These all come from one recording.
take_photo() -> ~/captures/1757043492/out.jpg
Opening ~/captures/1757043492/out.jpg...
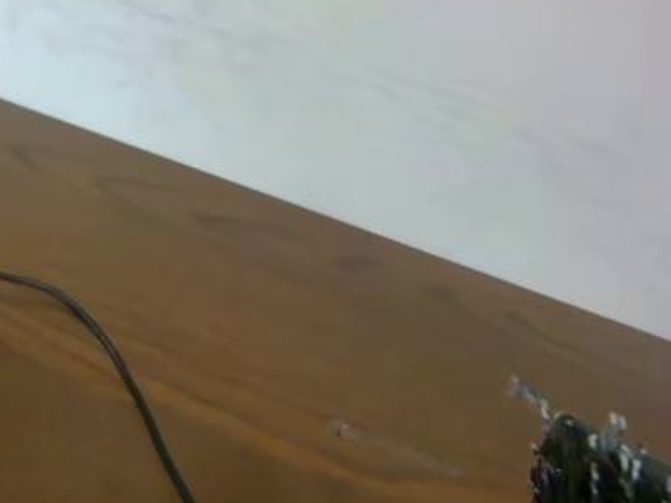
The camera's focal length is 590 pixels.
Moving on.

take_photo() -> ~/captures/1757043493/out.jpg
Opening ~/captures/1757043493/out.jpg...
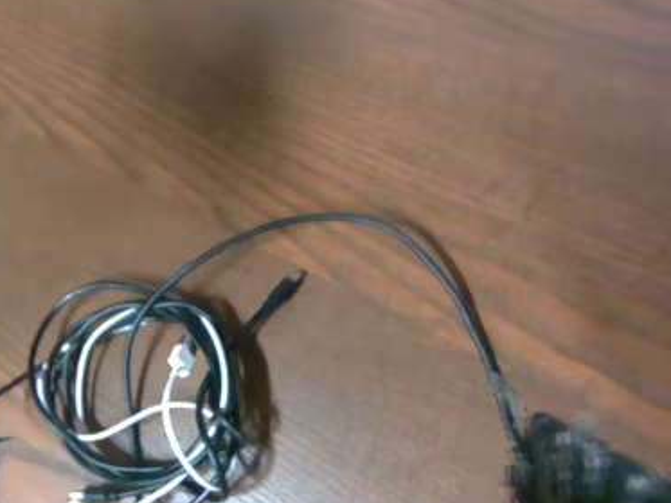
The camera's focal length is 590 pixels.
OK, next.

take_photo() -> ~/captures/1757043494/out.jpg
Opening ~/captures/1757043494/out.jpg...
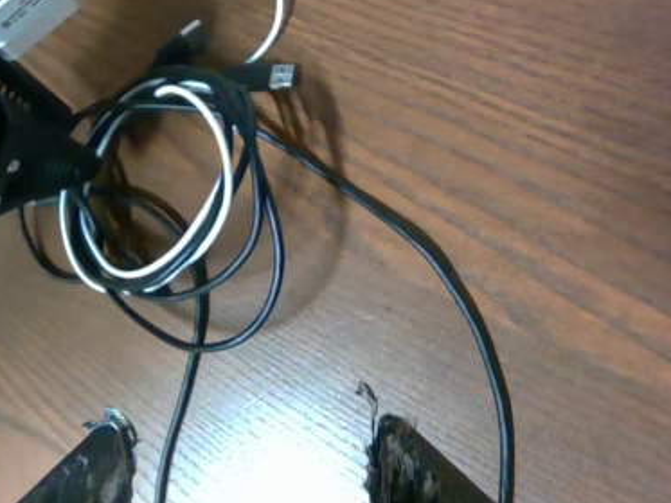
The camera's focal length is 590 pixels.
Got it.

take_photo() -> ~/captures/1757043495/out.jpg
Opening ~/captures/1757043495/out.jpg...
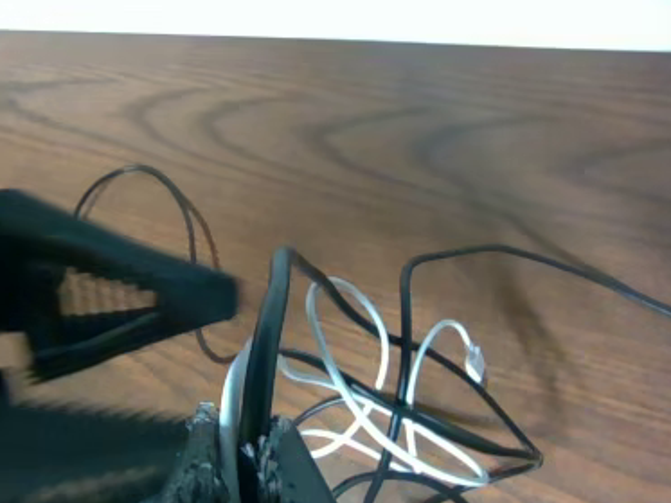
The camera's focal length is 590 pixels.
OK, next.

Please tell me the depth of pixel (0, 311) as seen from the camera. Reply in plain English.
The camera is separated from pixel (0, 311) by 6.3 inches.
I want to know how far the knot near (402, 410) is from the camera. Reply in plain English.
From the viewpoint of this photo, the knot near (402, 410) is 15.8 inches away.
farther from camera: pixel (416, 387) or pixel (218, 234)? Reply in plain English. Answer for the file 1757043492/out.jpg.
Of the two, pixel (416, 387) and pixel (218, 234), the farther is pixel (218, 234).
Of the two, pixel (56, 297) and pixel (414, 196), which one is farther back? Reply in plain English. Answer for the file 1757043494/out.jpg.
Of pixel (56, 297) and pixel (414, 196), the one with the larger depth is pixel (56, 297).
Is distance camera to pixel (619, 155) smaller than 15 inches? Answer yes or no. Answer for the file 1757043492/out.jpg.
no
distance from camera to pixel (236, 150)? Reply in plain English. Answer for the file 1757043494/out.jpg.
Pixel (236, 150) has a depth from the camera of 12.2 inches.
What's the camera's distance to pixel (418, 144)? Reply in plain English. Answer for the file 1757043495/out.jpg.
The z-distance from the camera to pixel (418, 144) is 19.4 inches.
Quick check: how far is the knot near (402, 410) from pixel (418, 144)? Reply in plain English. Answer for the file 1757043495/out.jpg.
Straight-line distance, the knot near (402, 410) to pixel (418, 144): 8.4 inches.
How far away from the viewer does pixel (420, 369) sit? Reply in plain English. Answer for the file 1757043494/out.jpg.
From where the picture was taken, pixel (420, 369) is about 10.9 inches away.
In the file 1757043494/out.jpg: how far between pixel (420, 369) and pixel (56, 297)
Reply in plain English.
The direct distance between pixel (420, 369) and pixel (56, 297) works out to 8.6 inches.
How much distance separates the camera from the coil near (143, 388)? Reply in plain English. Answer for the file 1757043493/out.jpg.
The coil near (143, 388) is at a depth of 14.3 inches.
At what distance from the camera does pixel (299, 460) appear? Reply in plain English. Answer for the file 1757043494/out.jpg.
Pixel (299, 460) is at a depth of 11.3 inches.
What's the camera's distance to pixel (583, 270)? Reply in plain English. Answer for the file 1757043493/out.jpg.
The depth of pixel (583, 270) is 13.5 inches.
